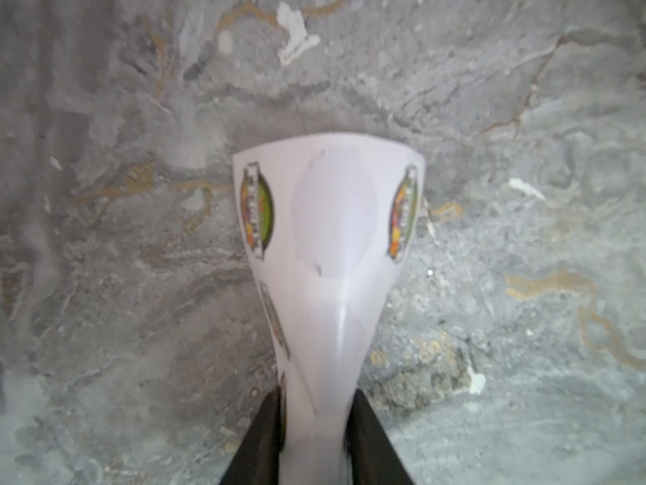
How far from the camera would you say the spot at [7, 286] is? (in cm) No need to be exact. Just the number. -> 8
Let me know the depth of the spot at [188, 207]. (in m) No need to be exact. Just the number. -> 0.08
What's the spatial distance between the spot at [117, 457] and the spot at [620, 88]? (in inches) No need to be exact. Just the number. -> 8
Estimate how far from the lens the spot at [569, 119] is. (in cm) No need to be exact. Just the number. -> 8
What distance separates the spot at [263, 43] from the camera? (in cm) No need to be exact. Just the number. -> 7
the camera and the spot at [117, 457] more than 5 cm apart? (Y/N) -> Y
